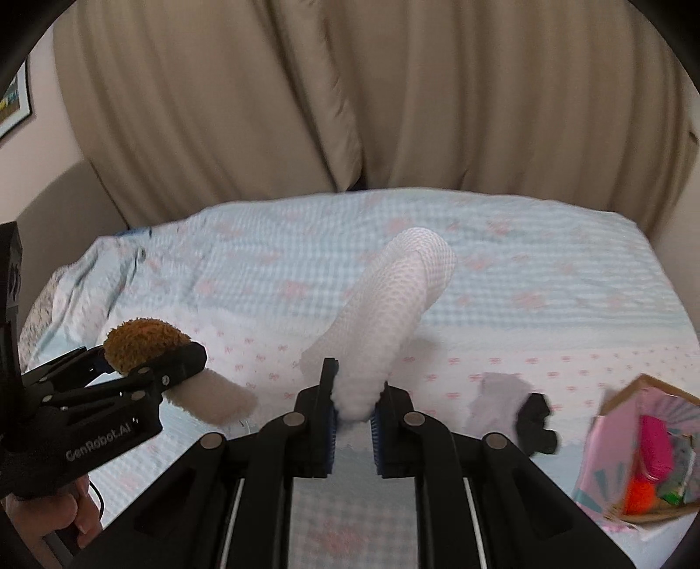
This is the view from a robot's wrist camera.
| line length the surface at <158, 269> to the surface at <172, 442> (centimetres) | 44.6 |
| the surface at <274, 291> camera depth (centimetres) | 43.2 |
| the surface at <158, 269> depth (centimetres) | 54.9 |
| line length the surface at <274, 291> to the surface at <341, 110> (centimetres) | 41.5 |
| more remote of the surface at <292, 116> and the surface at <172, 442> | surface at <292, 116> |
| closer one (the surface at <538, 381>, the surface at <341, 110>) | surface at <538, 381> |
